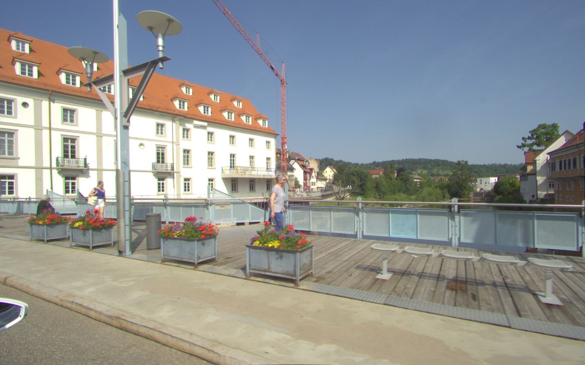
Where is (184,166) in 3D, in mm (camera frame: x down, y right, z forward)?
(-2675, -13983, 38727)

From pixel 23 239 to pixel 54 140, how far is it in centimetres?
2539

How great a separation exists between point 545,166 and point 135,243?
84.2 meters

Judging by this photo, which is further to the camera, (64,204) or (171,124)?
(171,124)

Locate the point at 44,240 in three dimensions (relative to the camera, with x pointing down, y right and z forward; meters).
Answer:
(1.38, -6.77, 8.17)

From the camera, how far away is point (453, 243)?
269 inches

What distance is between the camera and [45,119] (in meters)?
27.7

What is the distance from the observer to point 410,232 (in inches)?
291

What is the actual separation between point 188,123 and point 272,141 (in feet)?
51.2

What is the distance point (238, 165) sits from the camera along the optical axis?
1785 inches

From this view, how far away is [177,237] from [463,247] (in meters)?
6.09

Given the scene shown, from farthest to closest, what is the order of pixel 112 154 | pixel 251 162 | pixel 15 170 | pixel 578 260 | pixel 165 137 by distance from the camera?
pixel 251 162
pixel 165 137
pixel 112 154
pixel 15 170
pixel 578 260

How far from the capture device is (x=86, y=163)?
29.6 metres

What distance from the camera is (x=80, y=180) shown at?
2968cm

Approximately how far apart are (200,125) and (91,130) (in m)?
13.2

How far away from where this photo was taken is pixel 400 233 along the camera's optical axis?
7.51 meters

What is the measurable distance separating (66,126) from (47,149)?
2749 millimetres

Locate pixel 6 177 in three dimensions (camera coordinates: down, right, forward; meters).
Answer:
(-1.07, -29.73, 31.06)

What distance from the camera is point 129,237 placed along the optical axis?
6.36 m

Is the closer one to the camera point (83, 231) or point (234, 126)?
point (83, 231)

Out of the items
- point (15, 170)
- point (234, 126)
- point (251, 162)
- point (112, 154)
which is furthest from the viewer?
point (251, 162)

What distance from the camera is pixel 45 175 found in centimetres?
2763

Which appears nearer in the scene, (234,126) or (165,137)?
(165,137)
